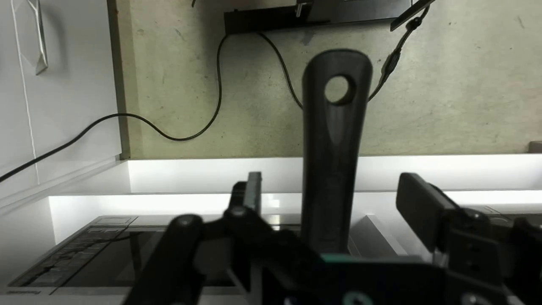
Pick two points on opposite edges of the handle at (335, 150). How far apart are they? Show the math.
Real size: about 2.5 cm
Edge pixels: (304, 146), (358, 154)
Apparent size = sqrt((358 - 304)^2 + (154 - 146)^2) = 55 px
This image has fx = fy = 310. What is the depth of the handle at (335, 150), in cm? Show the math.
Distance from the camera = focal length * real size / apparent size = 310 * 2.5 / 55 = 14.1 cm
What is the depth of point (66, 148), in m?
0.823
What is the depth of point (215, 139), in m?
1.216
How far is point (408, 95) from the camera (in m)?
1.126
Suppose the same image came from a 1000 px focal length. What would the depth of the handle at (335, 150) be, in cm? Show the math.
Distance from the camera = focal length * real size / apparent size = 1000 * 2.5 / 55 = 45.5 cm
